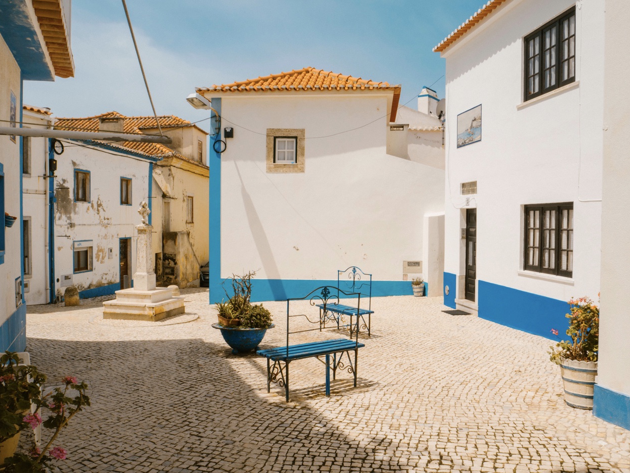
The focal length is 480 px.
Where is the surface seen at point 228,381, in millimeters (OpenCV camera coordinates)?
(-1119, 1877, 6159)

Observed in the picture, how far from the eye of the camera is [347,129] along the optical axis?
525 inches

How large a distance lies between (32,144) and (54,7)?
1039 cm

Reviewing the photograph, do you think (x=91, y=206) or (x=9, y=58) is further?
(x=91, y=206)

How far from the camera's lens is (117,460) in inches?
157

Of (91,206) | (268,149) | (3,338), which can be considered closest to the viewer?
(3,338)

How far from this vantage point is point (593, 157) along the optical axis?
7249mm

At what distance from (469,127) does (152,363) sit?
829 centimetres

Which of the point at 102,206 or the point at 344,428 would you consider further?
the point at 102,206

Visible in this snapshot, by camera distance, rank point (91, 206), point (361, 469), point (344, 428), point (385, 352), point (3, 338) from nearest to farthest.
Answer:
1. point (361, 469)
2. point (344, 428)
3. point (3, 338)
4. point (385, 352)
5. point (91, 206)

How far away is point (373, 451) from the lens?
409 centimetres

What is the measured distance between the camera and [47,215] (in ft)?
49.6

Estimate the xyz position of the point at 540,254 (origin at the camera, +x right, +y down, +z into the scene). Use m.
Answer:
(4.08, 0.32, 8.63)

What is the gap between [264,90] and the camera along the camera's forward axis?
12974 millimetres

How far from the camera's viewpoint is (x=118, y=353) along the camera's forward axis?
7835mm

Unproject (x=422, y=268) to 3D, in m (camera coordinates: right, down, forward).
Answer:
(3.03, 0.91, 13.41)

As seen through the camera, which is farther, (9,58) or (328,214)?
(328,214)

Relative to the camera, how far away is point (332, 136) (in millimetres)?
13344

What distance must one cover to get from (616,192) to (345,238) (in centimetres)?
910

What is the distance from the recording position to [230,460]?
13.0ft

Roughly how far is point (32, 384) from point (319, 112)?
37.3ft

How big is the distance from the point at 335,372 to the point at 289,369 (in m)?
0.74

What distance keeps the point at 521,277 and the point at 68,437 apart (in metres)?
7.86
